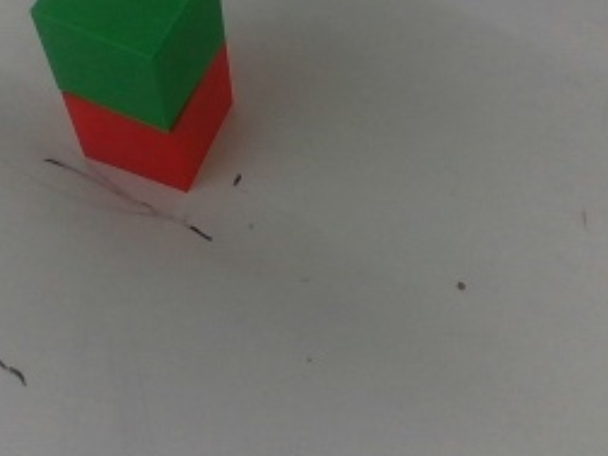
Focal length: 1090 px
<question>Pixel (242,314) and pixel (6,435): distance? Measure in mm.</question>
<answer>Measured in 3D, the distance from pixel (242,314) to pixel (6,435) is 102mm.</answer>
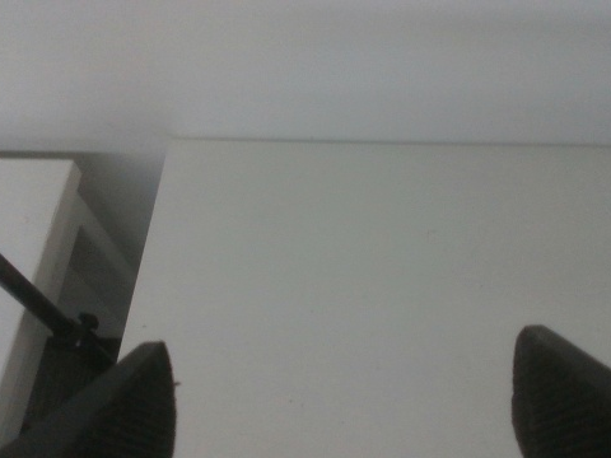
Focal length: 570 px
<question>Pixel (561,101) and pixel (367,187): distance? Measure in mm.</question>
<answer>Measured in 3D, the distance from pixel (561,101) to pixel (367,187) is 215mm.</answer>
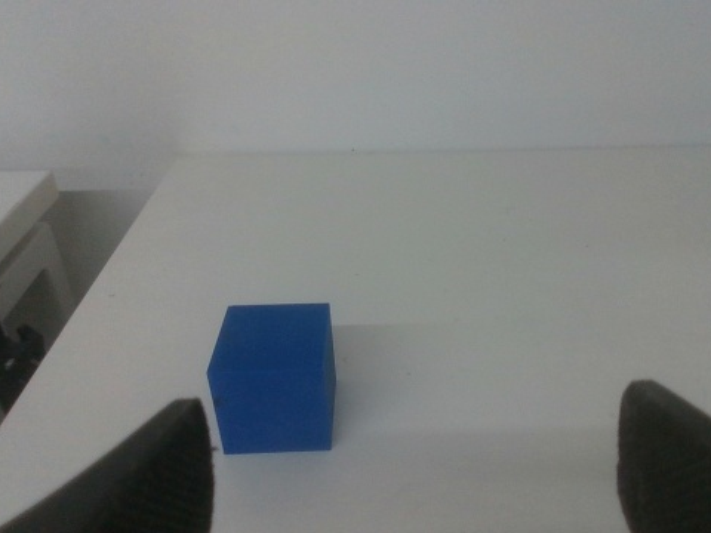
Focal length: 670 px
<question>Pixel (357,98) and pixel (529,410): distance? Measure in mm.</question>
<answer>Measured in 3D, the distance from pixel (357,98) to pixel (529,410) is 366mm.</answer>
